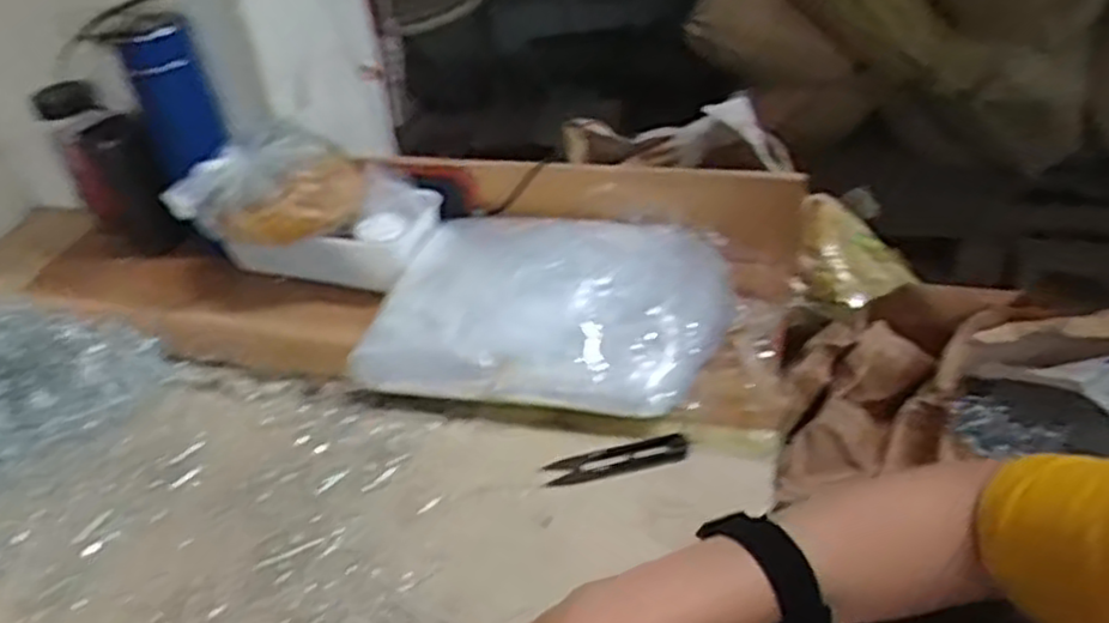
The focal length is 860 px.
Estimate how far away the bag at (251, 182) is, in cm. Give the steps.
Edges: (162, 200), (363, 162)
Physical size parallel to the image plane: about 17.7 cm
Apparent size = sqrt((363 - 162)^2 + (200 - 162)^2) = 205 px
Depth = focal length * physical size / apparent size = 860 * 17.7 / 205 = 74.3 cm
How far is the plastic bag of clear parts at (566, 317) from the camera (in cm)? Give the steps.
Edges: (386, 295), (727, 330)
Physical size parallel to the image plane: about 27.8 cm
Apparent size = sqrt((727 - 386)^2 + (330 - 295)^2) = 343 px
Depth = focal length * physical size / apparent size = 860 * 27.8 / 343 = 69.7 cm
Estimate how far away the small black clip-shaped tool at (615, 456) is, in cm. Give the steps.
Edges: (543, 471), (687, 437)
Physical size parallel to the image plane: about 10.2 cm
Apparent size = sqrt((687 - 543)^2 + (471 - 437)^2) = 148 px
Depth = focal length * physical size / apparent size = 860 * 10.2 / 148 = 59.3 cm
